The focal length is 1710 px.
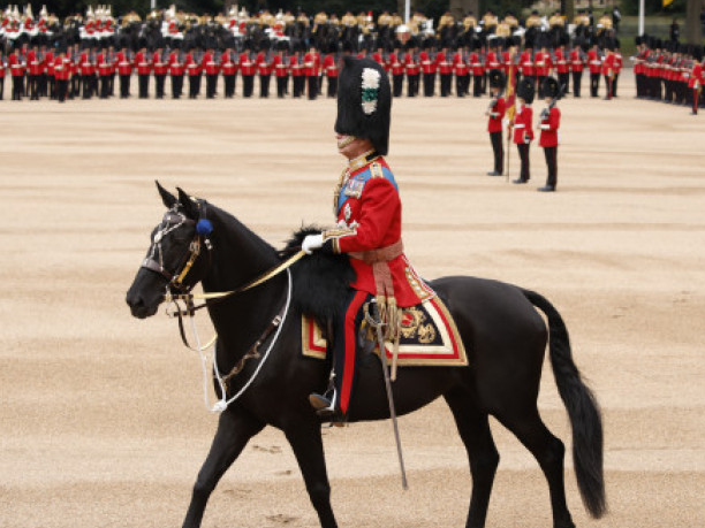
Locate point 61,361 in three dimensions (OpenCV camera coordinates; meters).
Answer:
(-1.92, 0.65, 11.28)

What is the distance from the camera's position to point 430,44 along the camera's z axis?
43.5 metres

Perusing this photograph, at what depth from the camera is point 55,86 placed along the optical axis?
133ft

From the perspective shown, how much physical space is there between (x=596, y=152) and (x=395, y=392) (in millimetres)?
21172

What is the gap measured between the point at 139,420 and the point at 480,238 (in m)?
7.94

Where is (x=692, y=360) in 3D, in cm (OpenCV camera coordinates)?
(231, 66, 1157)

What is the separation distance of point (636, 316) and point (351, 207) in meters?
6.45

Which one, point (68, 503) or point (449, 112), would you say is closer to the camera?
point (68, 503)

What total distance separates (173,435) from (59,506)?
150 cm

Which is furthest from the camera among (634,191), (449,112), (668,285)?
(449,112)

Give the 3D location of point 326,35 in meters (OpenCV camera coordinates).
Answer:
(-0.70, -6.16, 46.01)

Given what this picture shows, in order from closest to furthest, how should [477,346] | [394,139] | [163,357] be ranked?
[477,346] < [163,357] < [394,139]

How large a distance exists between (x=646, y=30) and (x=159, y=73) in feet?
116

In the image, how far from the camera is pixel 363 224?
6.99m

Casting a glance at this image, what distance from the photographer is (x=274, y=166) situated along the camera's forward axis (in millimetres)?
24546

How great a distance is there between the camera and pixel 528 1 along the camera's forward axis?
67208 mm

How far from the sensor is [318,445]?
699 cm

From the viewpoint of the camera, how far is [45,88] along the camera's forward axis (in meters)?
40.8

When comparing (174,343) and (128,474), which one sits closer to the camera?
(128,474)

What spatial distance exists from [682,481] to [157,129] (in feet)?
77.7

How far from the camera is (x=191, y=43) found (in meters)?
42.3

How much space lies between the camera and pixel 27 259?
15665mm

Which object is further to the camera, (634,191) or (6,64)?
(6,64)
